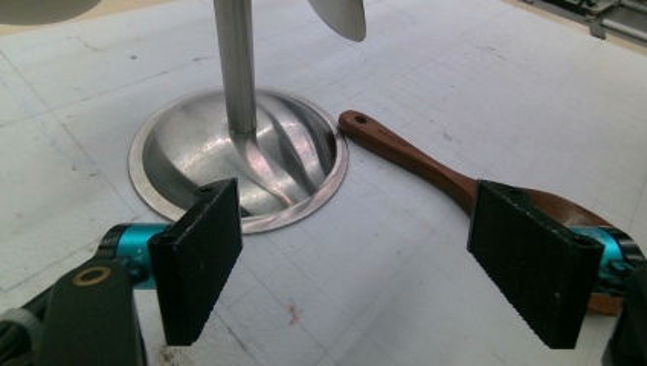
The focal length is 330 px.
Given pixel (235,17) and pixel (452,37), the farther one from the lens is pixel (452,37).
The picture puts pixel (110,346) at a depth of 4.7 centimetres.
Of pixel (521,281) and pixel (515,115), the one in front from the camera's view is pixel (521,281).
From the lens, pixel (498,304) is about 18.1 centimetres away.
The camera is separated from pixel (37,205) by 18.7 centimetres.
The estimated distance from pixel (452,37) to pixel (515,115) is 15.3 centimetres.
